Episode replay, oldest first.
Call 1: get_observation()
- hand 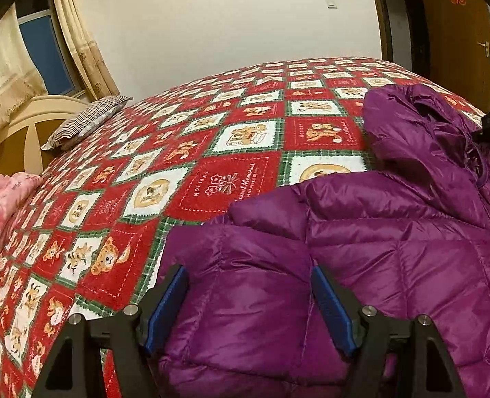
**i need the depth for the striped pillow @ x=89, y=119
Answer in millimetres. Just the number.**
892

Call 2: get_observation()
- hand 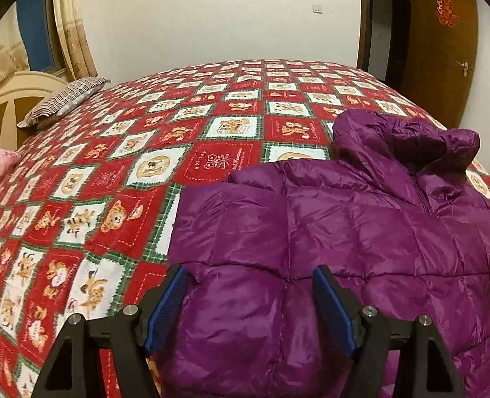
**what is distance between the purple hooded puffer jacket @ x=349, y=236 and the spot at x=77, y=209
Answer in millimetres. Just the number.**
336

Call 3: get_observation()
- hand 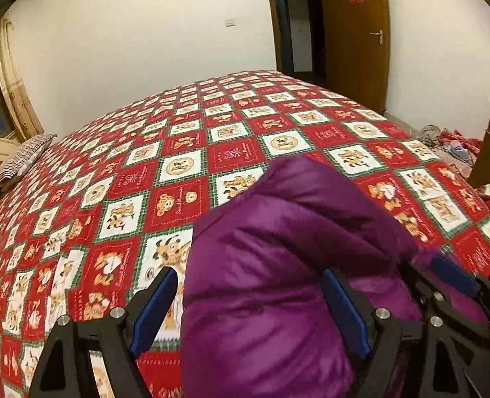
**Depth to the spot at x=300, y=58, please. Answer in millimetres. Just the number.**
2569

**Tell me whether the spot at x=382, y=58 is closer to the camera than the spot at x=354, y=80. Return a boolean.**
true

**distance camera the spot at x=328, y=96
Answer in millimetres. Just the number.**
601

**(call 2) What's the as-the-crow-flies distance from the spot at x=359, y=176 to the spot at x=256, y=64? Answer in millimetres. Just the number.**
827

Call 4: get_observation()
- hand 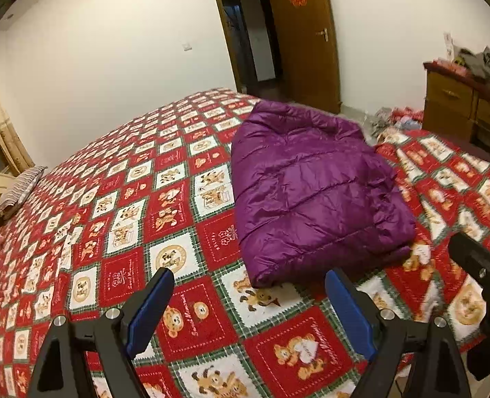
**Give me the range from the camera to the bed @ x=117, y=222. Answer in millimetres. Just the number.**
379

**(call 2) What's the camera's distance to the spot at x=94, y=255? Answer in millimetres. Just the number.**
176

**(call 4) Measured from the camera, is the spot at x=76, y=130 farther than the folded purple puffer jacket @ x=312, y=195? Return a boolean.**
true

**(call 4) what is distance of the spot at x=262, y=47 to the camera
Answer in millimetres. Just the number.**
2677

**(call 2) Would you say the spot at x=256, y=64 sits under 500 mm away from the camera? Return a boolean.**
false

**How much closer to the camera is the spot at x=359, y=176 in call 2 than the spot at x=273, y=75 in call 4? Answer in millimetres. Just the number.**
2820

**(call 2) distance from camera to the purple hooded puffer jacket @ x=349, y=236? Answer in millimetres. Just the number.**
156

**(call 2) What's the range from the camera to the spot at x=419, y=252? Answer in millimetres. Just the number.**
137

